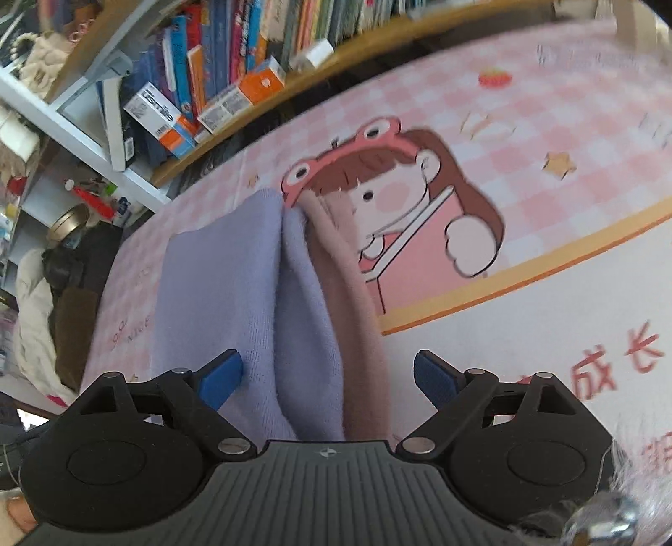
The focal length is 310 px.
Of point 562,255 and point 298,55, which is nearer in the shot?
point 562,255

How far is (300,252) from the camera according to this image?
0.655ft

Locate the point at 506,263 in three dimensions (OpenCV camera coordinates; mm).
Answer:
(109, -10, 166)

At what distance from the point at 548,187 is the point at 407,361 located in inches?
5.99

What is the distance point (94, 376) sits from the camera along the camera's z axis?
414 millimetres

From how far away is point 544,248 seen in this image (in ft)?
0.509

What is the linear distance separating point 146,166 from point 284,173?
0.367m

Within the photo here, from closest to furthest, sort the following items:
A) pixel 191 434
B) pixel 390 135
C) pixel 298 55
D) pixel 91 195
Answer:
pixel 191 434 < pixel 390 135 < pixel 298 55 < pixel 91 195

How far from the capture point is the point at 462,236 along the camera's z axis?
0.624 ft

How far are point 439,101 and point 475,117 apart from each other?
2.00 inches

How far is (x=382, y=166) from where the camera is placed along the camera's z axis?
0.851 feet

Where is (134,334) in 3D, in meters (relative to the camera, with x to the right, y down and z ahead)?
(-0.268, 0.076, 0.377)

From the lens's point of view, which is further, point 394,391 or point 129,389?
point 394,391

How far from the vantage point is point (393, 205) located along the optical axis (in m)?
0.234

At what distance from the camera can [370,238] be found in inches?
9.09

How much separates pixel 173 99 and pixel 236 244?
1.322 ft

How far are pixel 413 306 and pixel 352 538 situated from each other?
0.163m

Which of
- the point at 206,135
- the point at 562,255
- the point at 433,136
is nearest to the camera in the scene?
the point at 562,255

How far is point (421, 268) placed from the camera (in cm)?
19.7

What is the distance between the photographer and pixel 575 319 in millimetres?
129

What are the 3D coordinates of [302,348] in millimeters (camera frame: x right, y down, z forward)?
(-13, 37, 166)

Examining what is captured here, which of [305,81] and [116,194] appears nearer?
[305,81]

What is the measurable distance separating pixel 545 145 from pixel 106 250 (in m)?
0.784
